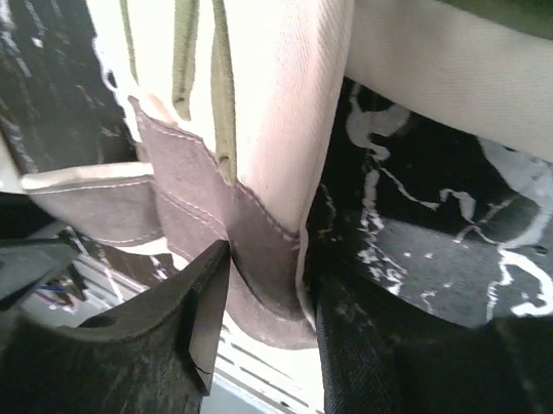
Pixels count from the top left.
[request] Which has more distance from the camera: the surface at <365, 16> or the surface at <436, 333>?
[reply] surface at <365, 16>
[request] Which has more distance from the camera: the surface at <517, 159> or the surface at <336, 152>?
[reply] surface at <336, 152>
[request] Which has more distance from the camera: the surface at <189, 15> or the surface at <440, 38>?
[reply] surface at <189, 15>
